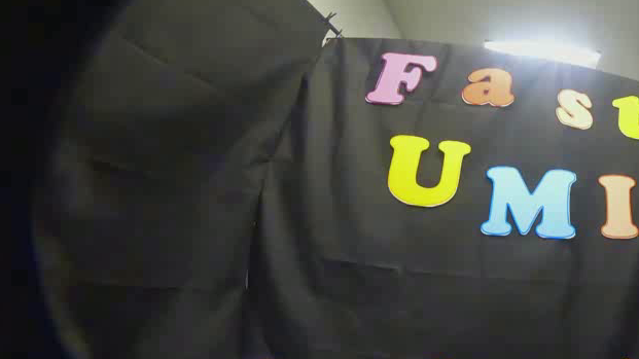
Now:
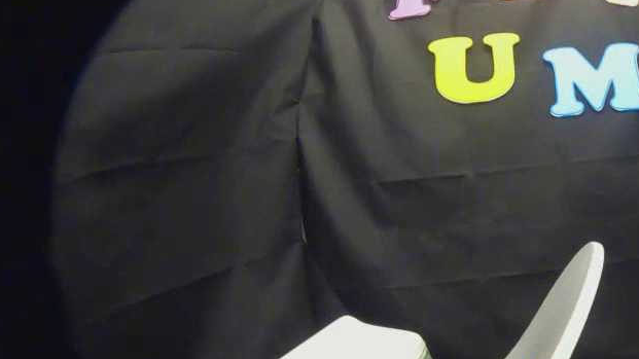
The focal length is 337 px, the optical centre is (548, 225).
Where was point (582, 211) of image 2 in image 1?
[490, 321]
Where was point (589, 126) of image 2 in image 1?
[512, 247]
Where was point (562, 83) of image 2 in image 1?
[497, 203]
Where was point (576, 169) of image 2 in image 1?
[492, 282]
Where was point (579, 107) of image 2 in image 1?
[507, 228]
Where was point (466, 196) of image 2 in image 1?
[390, 289]
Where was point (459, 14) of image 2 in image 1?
[425, 113]
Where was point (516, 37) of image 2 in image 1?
[468, 148]
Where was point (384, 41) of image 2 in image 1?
[355, 122]
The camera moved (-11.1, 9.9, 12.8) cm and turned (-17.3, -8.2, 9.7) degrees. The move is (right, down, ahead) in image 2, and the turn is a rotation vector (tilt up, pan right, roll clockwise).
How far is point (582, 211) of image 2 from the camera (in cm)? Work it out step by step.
In image 1: (490, 321)
Lens distortion: too large to triangulate
Estimated depth ~ 111.1 cm
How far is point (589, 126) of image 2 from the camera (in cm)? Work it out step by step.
In image 1: (512, 247)
Lens distortion: too large to triangulate
Estimated depth ~ 109.8 cm
